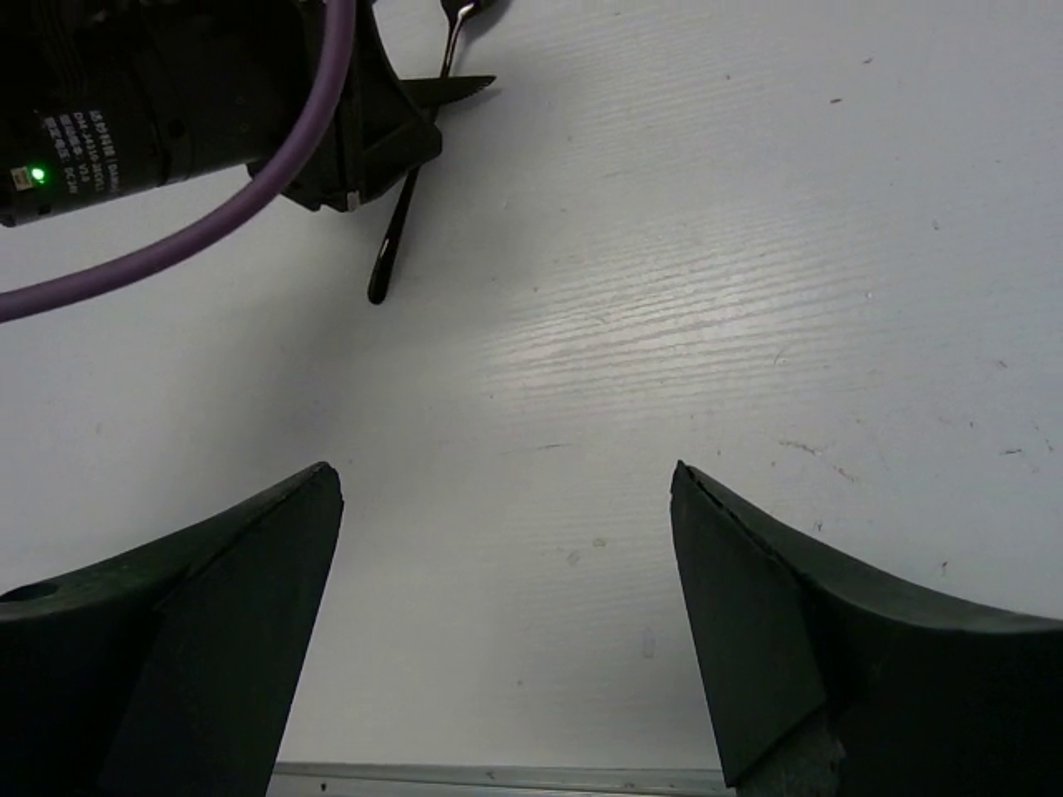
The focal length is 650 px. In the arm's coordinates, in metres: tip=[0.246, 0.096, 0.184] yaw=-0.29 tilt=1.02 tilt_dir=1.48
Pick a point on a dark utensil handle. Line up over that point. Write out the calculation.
Dark utensil handle: at (389, 249)
Where the gripper would land: (629, 479)
Offset right in the image ~ -0.130 m
Offset up in the image ~ 0.124 m
Image right, in the arm's axes = (cos(yaw), sin(yaw)) = (cos(-0.29), sin(-0.29)) = (0.958, -0.286)
Image up, in the arm's axes = (-sin(yaw), cos(yaw)) = (0.286, 0.958)
Move = offset right * image right + offset up * image up = -0.130 * (0.958, -0.286) + 0.124 * (0.286, 0.958) = (-0.089, 0.156) m
New position = tip + move = (0.246, 0.096) + (-0.089, 0.156) = (0.157, 0.252) m
Length of the move = sqrt((-0.089)**2 + 0.156**2) = 0.180 m
Lined up before moving (within 0.02 m)? 0.180 >= 0.02, so no
